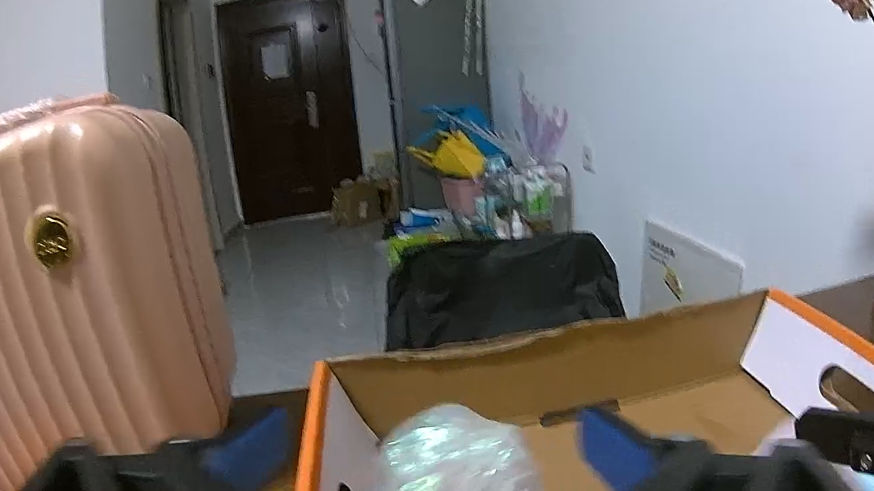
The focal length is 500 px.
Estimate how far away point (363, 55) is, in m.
4.067
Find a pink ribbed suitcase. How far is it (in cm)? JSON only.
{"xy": [59, 296], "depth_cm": 19.4}
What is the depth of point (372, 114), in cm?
429.2
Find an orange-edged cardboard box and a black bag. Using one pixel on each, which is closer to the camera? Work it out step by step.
Orange-edged cardboard box: pixel (537, 349), depth: about 30.0 cm
Black bag: pixel (503, 288), depth: about 105.8 cm
Comparison: 30.0 < 105.8
Closer to the camera: orange-edged cardboard box
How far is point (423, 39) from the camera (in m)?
2.506
